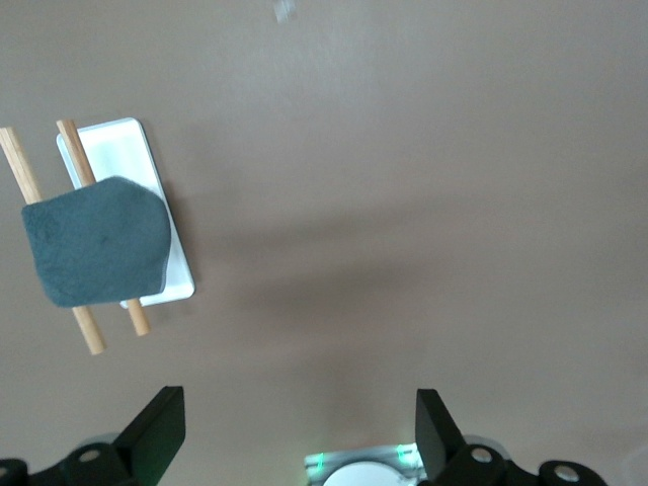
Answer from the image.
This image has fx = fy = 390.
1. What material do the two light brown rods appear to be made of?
The two rods appear to be made of wood.
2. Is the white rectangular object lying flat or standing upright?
The white rectangular object appears to be lying flat.
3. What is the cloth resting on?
The cloth is resting on two sticks and a white, flat rectangular object.
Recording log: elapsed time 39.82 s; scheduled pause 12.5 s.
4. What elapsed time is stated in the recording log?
The stated elapsed time is 39.82 s.
5. Let me know the depth of the cloth near <97, 241>. [centimeters] Answer in a sentence.
The photo places the cloth near <97, 241> at a depth of 40.0 cm.
